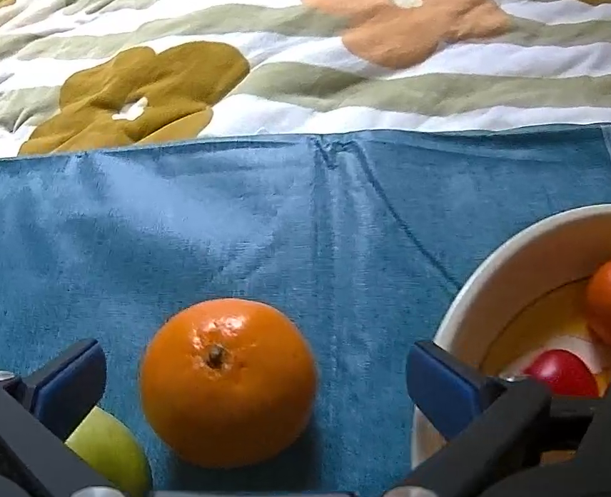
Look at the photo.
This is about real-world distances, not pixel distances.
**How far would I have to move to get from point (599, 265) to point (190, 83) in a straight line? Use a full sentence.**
Between point (599, 265) and point (190, 83), the distance is 53.2 cm.

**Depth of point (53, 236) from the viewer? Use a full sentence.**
From where the picture was taken, point (53, 236) is about 25.5 cm away.

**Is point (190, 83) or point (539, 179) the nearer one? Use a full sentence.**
Looking at point (190, 83) and point (539, 179), the camera sits closer to point (539, 179).

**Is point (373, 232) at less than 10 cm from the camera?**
no

